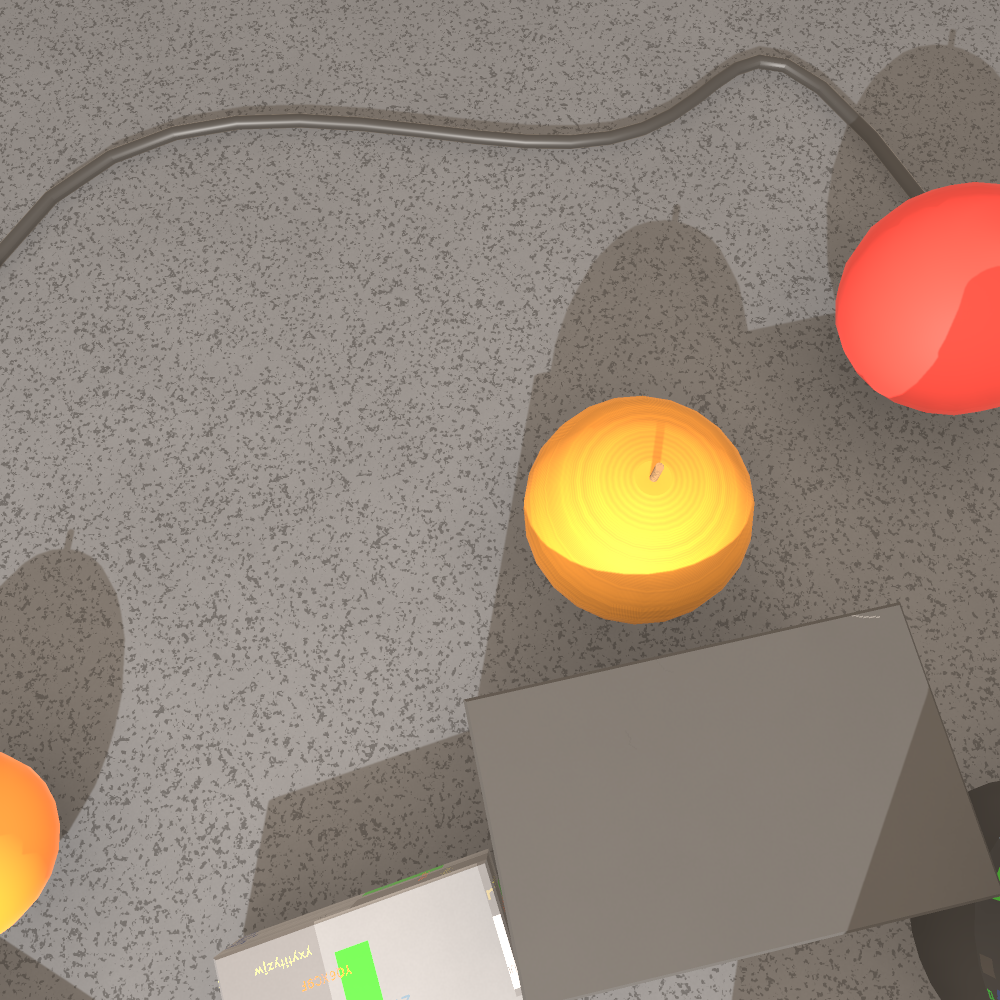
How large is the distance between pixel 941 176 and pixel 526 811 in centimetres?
31.4

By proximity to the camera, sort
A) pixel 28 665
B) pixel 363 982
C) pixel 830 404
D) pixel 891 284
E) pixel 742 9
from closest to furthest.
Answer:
1. pixel 363 982
2. pixel 891 284
3. pixel 28 665
4. pixel 830 404
5. pixel 742 9

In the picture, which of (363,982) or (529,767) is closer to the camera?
(529,767)

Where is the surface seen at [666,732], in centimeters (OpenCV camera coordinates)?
(4.3, 6.0, 21.3)

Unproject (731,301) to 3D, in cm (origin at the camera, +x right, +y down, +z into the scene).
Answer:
(9.4, -8.0, 33.3)

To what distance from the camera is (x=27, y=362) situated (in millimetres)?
329

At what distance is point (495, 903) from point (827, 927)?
9.5 cm

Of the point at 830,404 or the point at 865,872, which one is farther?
the point at 830,404

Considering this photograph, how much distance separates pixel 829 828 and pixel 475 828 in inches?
4.70

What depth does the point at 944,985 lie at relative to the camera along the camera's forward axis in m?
0.253

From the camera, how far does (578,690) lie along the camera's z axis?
21.7 centimetres

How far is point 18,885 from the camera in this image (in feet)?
0.794

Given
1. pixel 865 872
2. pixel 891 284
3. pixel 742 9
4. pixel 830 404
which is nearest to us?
pixel 865 872

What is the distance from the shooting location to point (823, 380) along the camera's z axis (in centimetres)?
32.3

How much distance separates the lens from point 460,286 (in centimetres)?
33.6

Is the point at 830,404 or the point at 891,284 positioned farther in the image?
the point at 830,404

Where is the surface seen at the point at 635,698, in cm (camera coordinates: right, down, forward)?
(3.6, 5.2, 21.6)

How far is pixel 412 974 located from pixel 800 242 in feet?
0.998

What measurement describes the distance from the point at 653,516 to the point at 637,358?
108mm

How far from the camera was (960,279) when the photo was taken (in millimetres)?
257

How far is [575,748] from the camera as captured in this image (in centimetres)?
21.3

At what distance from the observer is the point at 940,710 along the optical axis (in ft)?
0.942
